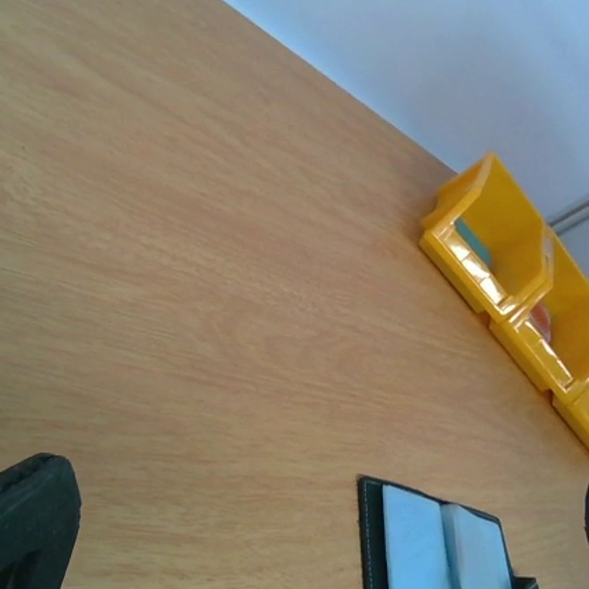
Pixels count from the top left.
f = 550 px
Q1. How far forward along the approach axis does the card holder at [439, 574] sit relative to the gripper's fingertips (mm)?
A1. Approximately 158 millimetres.

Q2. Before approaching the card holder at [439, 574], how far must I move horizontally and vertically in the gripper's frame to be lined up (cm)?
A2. Shift 6.6 centimetres right and 23.2 centimetres down.

